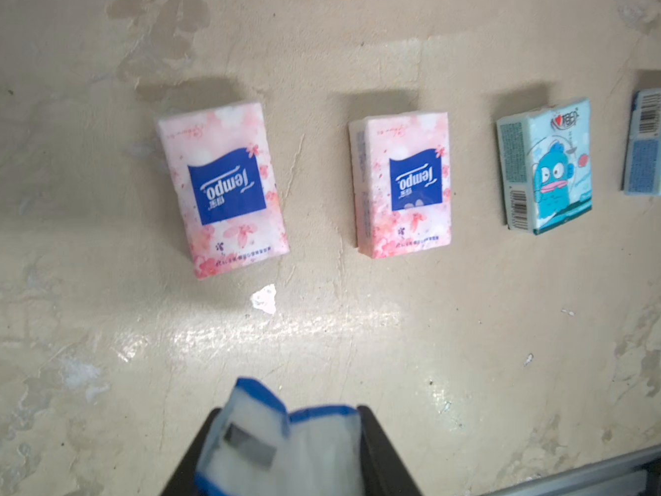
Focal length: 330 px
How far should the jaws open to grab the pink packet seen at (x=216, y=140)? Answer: 1.8 inches
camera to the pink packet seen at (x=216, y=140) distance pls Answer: 6.1 inches
